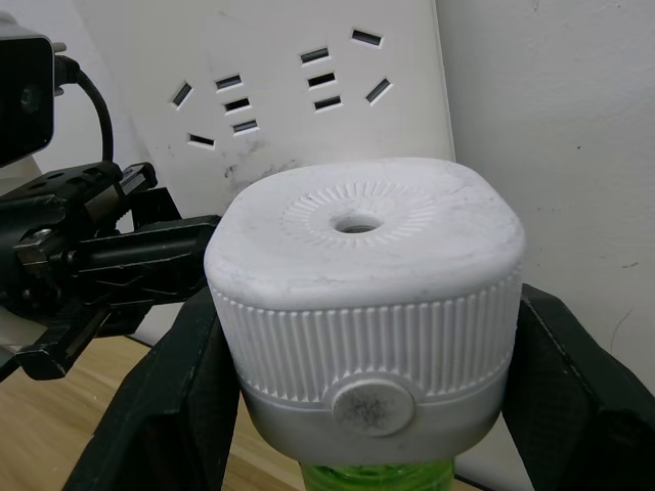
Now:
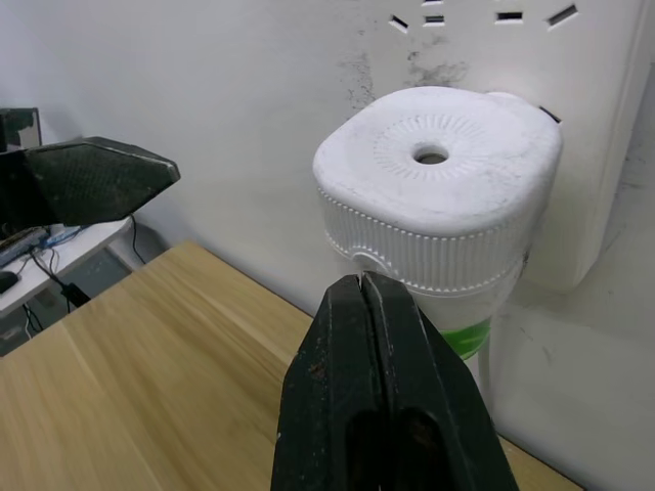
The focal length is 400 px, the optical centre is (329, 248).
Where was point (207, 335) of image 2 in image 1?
hidden
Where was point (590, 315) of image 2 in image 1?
hidden
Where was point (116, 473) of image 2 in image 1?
out of view
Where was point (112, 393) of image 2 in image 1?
out of view
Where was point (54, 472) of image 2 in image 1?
out of view
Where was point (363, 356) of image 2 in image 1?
on the gripper
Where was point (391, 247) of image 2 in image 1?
moved
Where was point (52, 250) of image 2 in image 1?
out of view
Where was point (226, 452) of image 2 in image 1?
out of view
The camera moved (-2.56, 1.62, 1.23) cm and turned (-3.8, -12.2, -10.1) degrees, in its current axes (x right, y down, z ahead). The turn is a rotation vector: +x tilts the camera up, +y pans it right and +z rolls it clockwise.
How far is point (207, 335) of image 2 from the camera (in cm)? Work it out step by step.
In image 1: hidden, so can't triangulate
Estimated depth ≈ 46.6 cm
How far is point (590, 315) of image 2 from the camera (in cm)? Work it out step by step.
In image 1: hidden, so can't triangulate
Estimated depth ≈ 17.6 cm
